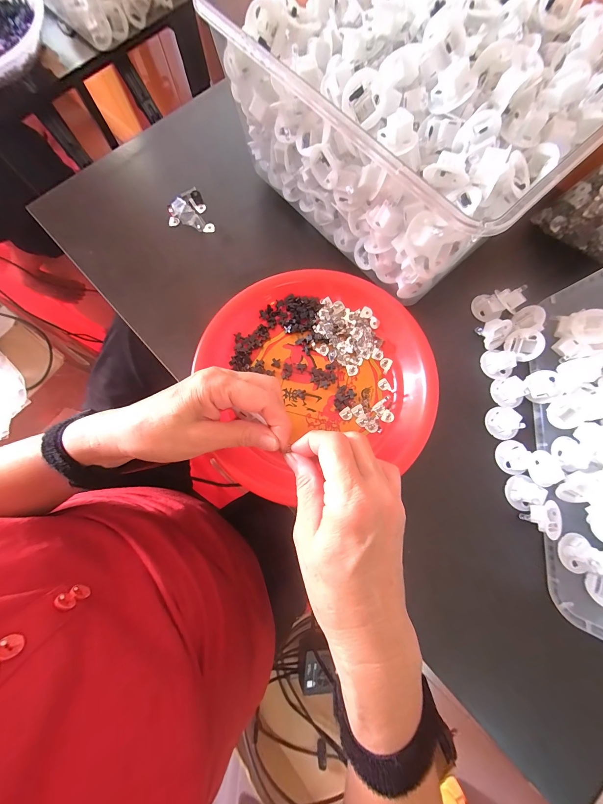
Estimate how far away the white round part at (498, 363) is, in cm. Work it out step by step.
Opposite edges: (479, 364), (517, 364)
Physical size: about 3.8 cm
Apparent size = 517 - 479 = 38 px
Focal length: about 290 px
Depth = focal length * physical size / apparent size = 290 * 3.8 / 38 = 29.0 cm
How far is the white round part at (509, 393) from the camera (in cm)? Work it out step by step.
Opposite edges: (489, 393), (525, 393)
Physical size: about 3.6 cm
Apparent size = 525 - 489 = 36 px
Depth = focal length * physical size / apparent size = 290 * 3.6 / 36 = 29.0 cm
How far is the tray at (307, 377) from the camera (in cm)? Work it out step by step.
Opposite edges: (191, 372), (437, 372)
Physical size: about 24.9 cm
Apparent size = 437 - 191 = 246 px
Depth = focal length * physical size / apparent size = 290 * 24.9 / 246 = 29.4 cm
